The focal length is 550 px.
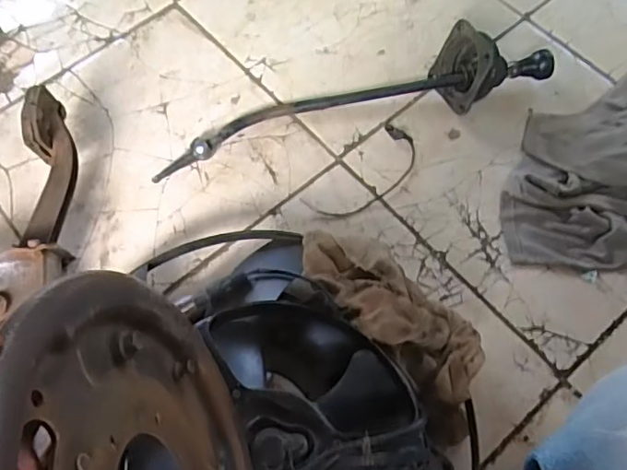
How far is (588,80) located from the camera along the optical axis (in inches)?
31.33

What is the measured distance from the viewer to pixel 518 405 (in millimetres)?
647

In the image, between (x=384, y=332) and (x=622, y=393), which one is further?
(x=384, y=332)

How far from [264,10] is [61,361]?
0.693m

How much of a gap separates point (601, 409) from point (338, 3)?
73.1cm

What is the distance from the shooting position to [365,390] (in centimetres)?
56.2

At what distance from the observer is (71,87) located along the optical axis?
80.2 centimetres

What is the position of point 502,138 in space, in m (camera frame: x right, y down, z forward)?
(0.265, -0.135, 0.775)

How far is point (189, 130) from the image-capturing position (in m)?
0.787

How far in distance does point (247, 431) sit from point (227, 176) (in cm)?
36.5

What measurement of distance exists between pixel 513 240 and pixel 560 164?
0.130m

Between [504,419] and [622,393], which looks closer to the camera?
[622,393]

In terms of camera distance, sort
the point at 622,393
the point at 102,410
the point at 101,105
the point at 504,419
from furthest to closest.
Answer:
the point at 101,105, the point at 504,419, the point at 102,410, the point at 622,393

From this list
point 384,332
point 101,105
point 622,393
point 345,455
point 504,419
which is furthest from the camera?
point 101,105

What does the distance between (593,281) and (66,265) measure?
26.32 inches

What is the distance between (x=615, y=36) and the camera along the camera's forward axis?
0.815 metres

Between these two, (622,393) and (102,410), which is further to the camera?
(102,410)

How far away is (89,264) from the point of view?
71.8 cm

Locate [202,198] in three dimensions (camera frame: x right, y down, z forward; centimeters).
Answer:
(-15.1, -4.9, 74.7)

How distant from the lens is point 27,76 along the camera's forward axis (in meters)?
0.817

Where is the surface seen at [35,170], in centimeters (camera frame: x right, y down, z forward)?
(-38.1, -8.8, 75.6)

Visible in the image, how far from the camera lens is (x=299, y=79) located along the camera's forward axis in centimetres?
80.7

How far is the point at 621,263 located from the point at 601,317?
3.06 inches
